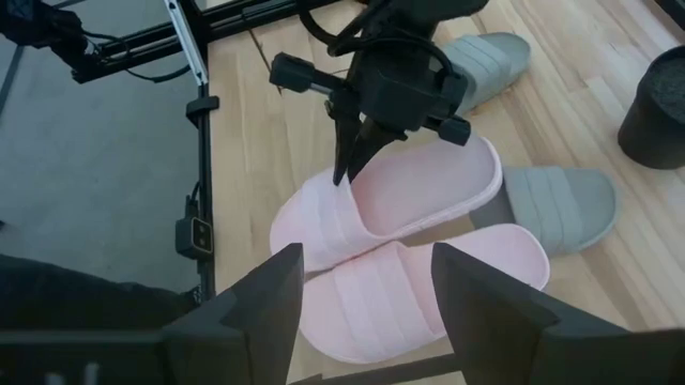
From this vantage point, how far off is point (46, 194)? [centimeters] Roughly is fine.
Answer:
approx. 181 centimeters
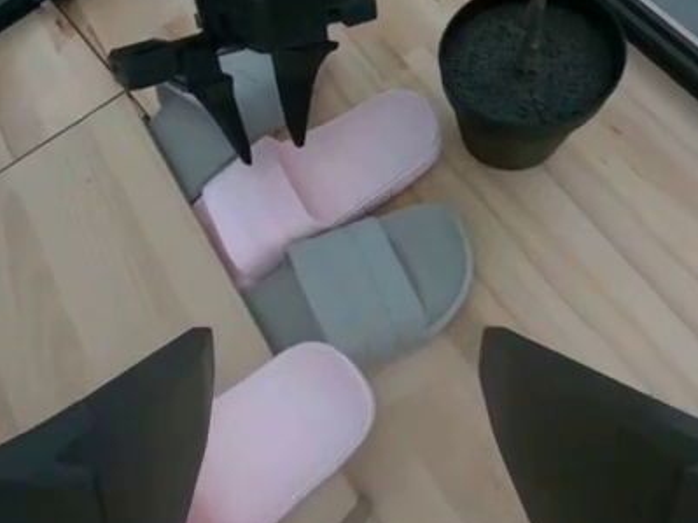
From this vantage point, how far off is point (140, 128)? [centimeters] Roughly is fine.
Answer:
approx. 49 centimeters
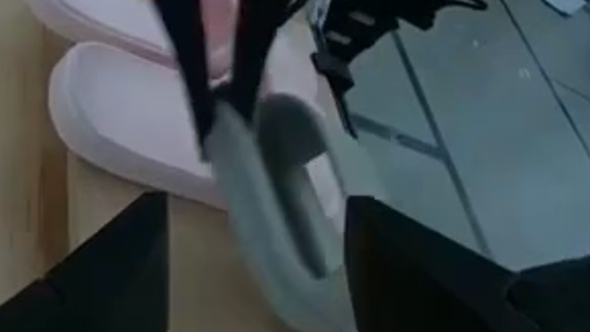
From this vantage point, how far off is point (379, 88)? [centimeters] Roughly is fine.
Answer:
approx. 287 centimeters
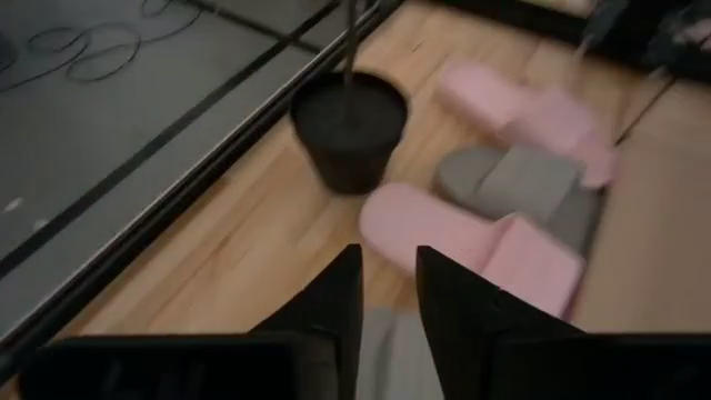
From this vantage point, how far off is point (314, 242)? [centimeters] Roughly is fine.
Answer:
approx. 39 centimeters
